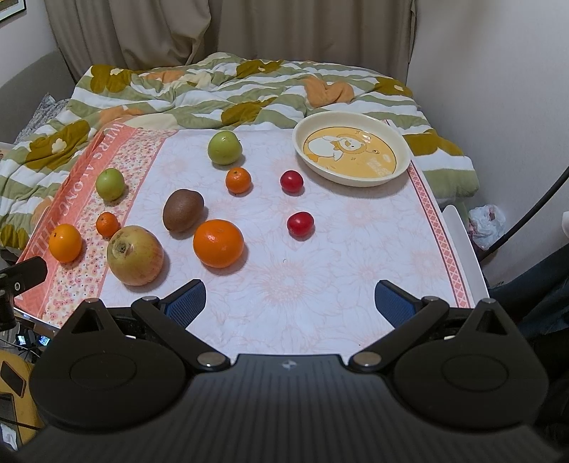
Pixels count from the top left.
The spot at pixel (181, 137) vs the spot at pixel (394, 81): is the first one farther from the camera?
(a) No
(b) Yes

(a)

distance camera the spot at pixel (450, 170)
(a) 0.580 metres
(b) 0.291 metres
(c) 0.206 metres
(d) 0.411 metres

(a)

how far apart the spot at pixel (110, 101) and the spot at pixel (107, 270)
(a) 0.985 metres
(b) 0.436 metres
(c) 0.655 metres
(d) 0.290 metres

(a)

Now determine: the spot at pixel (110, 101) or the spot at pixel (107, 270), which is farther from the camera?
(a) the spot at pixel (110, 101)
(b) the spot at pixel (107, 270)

(a)

